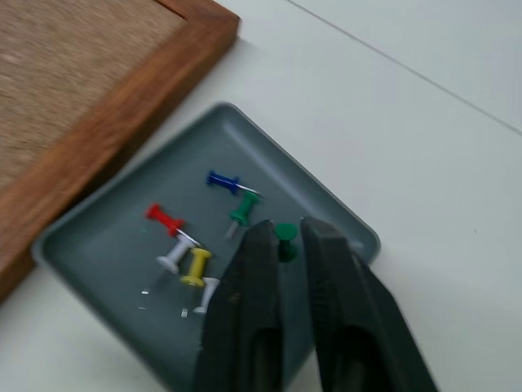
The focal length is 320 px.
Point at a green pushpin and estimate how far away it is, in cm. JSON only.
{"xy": [240, 216], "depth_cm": 13.1}
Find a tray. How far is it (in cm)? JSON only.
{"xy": [102, 247], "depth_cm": 11.2}
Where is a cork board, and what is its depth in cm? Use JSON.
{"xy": [68, 51], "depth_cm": 13.3}
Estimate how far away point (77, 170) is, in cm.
11.5
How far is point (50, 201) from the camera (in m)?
0.108
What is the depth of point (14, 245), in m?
0.101
